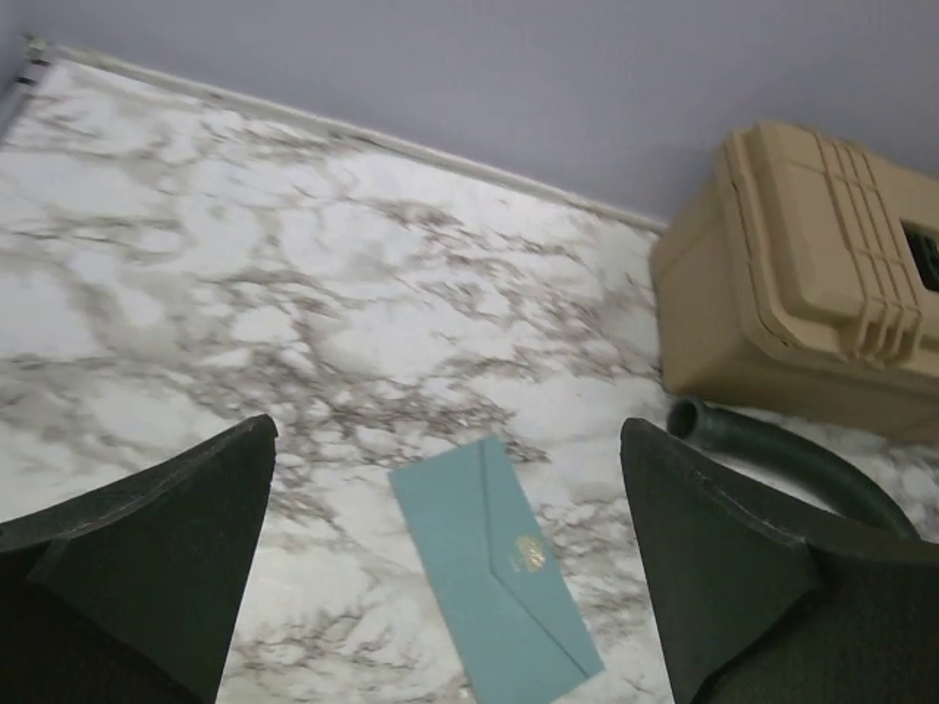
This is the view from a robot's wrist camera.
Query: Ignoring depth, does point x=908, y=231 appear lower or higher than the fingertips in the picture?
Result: In the picture, point x=908, y=231 appears higher than the fingertips.
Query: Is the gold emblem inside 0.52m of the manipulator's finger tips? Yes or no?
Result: Yes.
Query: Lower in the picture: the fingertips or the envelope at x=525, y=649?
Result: The envelope at x=525, y=649 is lower in the picture.
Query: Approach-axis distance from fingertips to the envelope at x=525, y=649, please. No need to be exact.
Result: About 0.04m along the axis.
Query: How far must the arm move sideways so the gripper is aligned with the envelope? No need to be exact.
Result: About 0.05m to the right.
